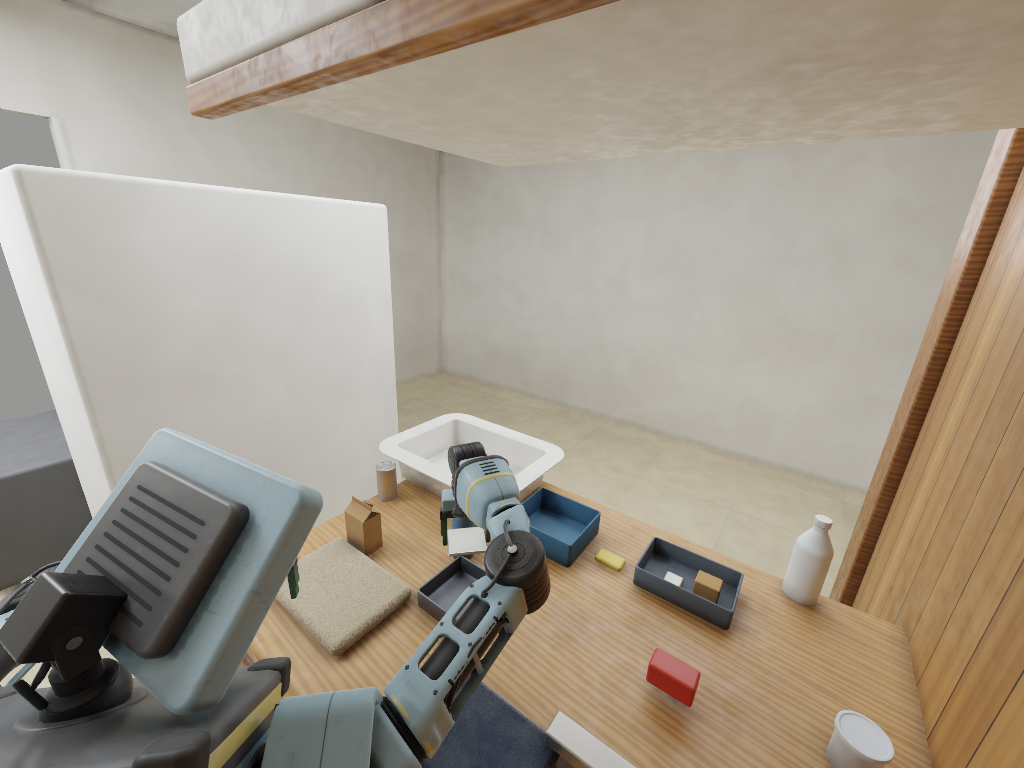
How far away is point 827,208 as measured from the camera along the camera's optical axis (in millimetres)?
2733

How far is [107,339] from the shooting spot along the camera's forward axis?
1.28 m

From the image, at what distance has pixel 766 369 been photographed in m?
3.16

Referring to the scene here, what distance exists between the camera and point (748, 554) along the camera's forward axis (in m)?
2.32

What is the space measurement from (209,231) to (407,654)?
145.5 cm

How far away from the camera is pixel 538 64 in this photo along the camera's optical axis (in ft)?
2.10

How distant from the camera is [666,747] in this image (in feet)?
2.53

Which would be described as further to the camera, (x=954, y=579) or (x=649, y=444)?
(x=649, y=444)

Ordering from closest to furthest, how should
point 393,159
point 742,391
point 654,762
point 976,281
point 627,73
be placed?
point 627,73 < point 654,762 < point 976,281 < point 742,391 < point 393,159

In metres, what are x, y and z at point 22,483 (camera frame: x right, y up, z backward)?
(-2.005, -0.408, -1.724)

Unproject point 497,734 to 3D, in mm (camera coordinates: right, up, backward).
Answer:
(-26, -626, -752)

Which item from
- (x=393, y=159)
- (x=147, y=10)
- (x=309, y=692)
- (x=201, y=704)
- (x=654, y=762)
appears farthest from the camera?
(x=393, y=159)

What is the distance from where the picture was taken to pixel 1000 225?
1.14m

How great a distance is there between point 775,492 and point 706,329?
4.229 ft

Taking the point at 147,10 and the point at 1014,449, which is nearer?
the point at 1014,449

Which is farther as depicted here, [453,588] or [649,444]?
[649,444]

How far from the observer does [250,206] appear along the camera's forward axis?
1.51m

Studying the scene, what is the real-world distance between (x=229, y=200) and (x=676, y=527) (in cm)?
268.3

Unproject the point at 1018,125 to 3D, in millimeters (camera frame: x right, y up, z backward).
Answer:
(998, 509, -829)

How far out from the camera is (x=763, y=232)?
2966 mm

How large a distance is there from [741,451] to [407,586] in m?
3.16

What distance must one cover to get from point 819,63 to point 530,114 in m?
0.51

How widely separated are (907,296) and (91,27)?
5020mm
